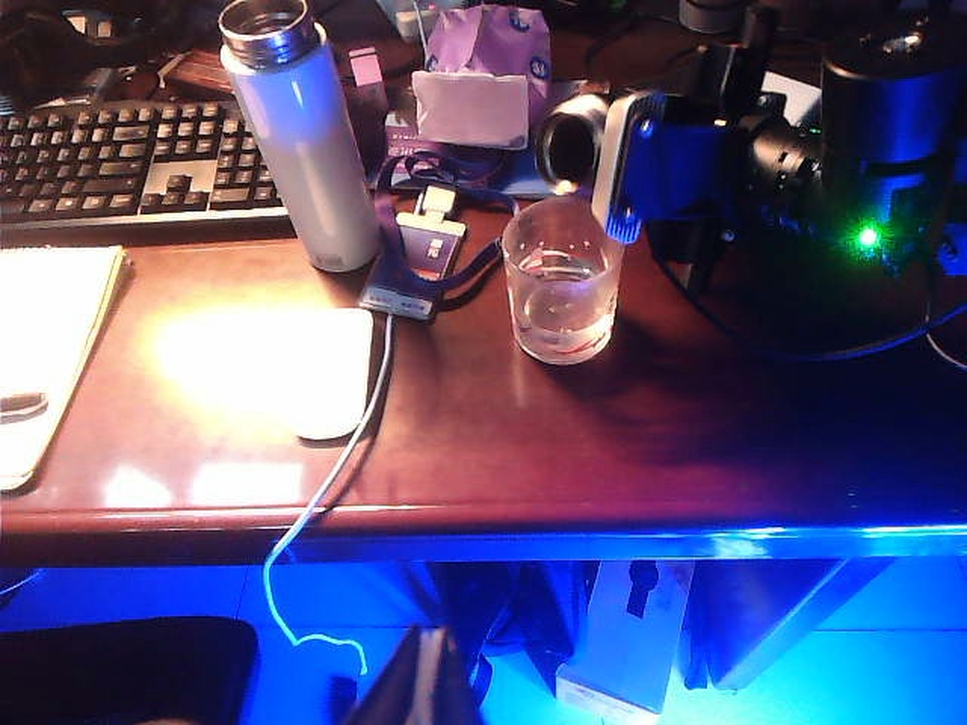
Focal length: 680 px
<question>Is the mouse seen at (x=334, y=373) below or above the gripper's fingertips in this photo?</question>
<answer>above</answer>
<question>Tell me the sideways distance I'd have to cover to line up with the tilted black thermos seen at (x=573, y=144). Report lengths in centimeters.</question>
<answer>right: 5.0 cm</answer>
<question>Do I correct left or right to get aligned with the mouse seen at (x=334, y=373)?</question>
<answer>left</answer>
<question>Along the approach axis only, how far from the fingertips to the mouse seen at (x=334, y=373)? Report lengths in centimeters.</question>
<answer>36.2 cm</answer>
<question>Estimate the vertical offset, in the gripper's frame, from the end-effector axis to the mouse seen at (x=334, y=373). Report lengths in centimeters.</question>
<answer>down: 16.5 cm</answer>
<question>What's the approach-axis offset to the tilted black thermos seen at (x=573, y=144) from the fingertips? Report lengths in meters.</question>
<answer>0.343 m</answer>
